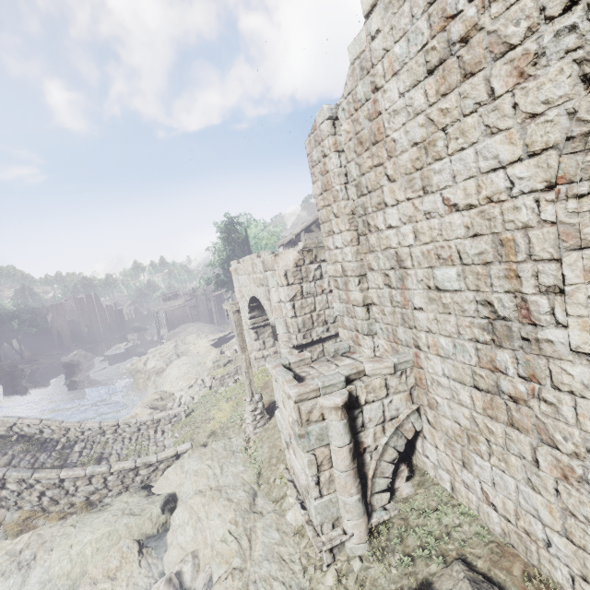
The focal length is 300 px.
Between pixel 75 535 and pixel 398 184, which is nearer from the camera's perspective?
pixel 398 184

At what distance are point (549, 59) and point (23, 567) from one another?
15266 mm

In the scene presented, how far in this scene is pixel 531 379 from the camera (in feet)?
13.3

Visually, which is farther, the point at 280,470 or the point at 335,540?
the point at 280,470

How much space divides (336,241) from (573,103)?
473 centimetres

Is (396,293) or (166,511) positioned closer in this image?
(396,293)

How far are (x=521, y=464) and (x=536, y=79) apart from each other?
5075mm

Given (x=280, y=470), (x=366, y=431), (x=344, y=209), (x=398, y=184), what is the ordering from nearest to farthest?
(x=398, y=184) → (x=366, y=431) → (x=344, y=209) → (x=280, y=470)

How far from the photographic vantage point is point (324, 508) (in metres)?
5.72

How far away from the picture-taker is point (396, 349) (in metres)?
6.59

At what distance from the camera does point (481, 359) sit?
4688 millimetres

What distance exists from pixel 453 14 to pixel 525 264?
3469mm

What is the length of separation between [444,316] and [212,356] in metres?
20.9

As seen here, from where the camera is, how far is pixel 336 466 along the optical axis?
5652mm

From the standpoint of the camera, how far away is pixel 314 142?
727cm

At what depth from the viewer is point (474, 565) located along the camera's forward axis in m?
4.79

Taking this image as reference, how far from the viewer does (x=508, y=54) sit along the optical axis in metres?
3.47

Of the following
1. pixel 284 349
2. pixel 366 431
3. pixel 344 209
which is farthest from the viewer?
pixel 284 349

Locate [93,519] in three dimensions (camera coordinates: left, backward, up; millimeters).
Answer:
(6188, -9062, -6896)

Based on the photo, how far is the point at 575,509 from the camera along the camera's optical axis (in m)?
3.78

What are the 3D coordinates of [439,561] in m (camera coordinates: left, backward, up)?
(-2.43, -4.97, -4.50)

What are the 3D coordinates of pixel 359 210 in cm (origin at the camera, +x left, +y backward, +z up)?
(-147, -675, 193)

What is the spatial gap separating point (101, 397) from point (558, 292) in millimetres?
34247
